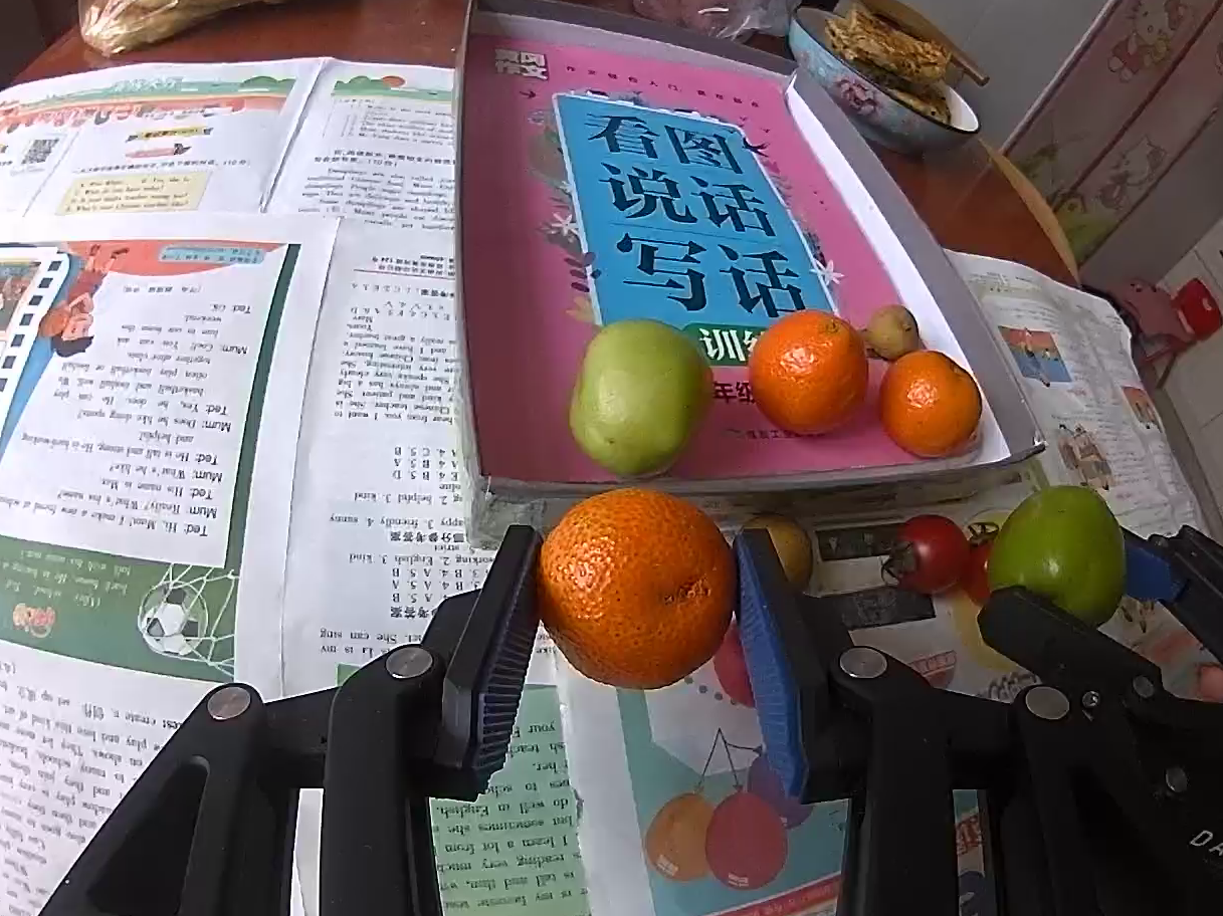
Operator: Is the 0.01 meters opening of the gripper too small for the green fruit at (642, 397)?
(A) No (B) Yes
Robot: (B)
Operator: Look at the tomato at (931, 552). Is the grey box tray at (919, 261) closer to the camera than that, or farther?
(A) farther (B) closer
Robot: (A)
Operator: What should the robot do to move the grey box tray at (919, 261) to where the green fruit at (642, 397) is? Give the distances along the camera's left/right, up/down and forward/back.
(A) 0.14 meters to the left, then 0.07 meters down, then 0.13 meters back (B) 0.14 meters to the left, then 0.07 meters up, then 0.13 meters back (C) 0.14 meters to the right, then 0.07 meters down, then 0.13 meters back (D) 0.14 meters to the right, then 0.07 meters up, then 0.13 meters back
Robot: (A)
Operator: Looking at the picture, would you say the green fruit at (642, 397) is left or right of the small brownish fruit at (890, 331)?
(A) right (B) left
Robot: (B)
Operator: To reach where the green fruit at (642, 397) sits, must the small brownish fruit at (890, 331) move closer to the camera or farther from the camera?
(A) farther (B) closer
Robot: (B)
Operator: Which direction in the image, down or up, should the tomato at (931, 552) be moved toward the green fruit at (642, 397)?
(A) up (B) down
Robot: (A)
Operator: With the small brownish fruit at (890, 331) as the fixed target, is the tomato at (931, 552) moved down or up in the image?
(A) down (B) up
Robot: (B)
